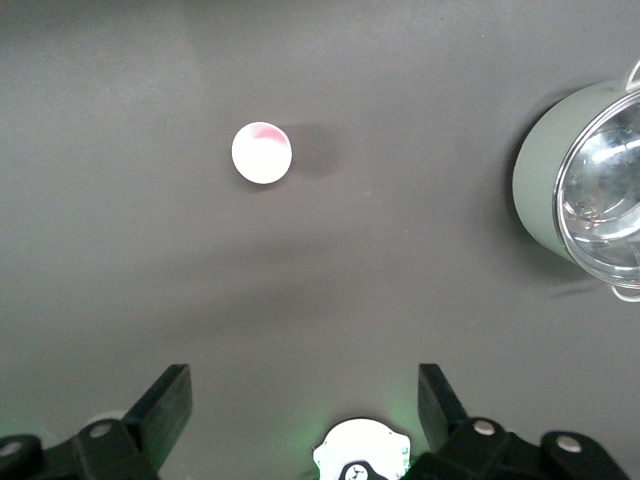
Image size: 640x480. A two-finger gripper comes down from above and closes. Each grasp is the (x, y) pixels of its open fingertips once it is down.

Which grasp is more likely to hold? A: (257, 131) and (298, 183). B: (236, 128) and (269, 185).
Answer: B

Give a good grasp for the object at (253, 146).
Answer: [[244, 124], [281, 180]]

